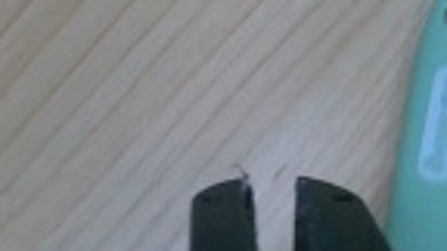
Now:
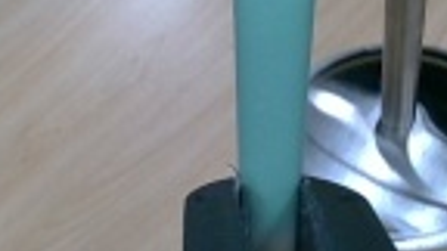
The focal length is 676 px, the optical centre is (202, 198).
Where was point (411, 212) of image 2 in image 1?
out of view
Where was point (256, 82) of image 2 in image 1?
moved
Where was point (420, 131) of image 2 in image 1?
out of view
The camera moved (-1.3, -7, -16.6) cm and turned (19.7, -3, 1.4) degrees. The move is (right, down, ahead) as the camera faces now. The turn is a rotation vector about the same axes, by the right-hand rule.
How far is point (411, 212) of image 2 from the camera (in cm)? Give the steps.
Match in image 1: out of view, so can't triangulate
Depth ≈ 35.1 cm
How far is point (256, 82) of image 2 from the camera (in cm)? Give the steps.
Match in image 1: it moved, so can't triangulate
Depth ≈ 8.9 cm
